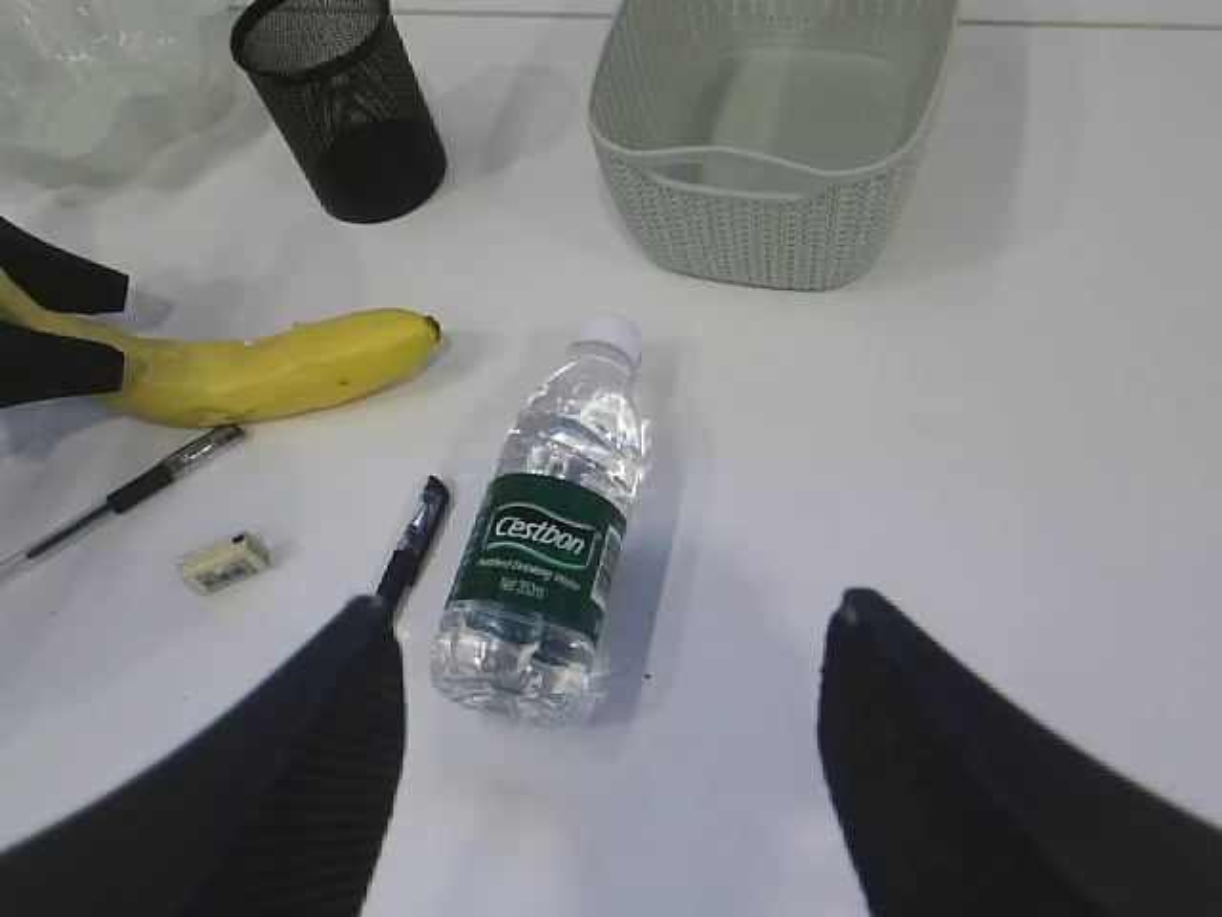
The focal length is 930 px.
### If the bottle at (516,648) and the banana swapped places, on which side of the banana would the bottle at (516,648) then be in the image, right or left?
left

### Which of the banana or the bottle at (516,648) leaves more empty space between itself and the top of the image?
the bottle

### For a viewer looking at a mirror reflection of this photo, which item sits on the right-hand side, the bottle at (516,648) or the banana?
the banana

